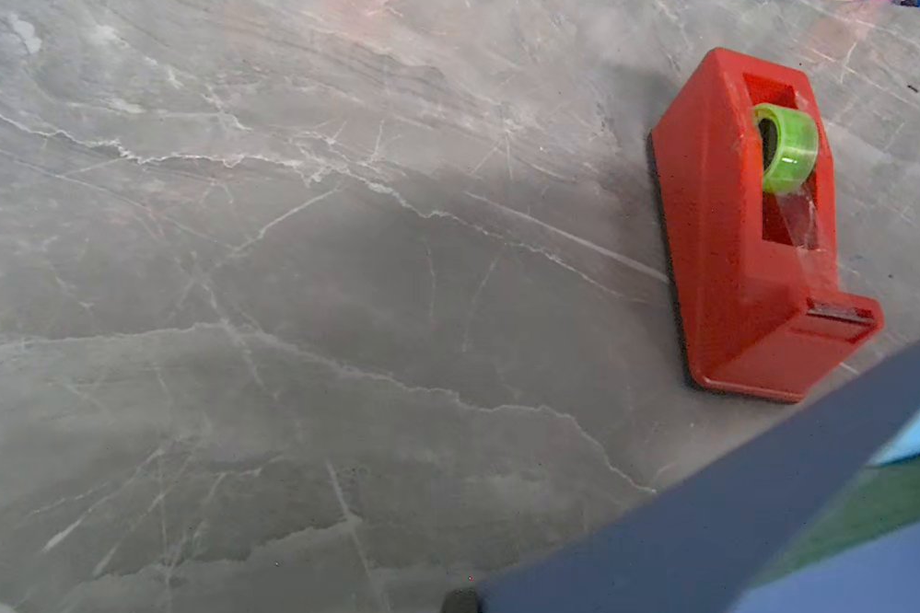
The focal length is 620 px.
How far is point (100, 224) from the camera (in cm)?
24.7
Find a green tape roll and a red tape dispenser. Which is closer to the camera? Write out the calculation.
Green tape roll: pixel (786, 129), depth ≈ 27.9 cm
Red tape dispenser: pixel (774, 324), depth ≈ 24.9 cm
Compare the depths: 24.9 < 27.9
Answer: red tape dispenser
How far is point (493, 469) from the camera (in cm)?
24.3
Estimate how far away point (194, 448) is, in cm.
21.6
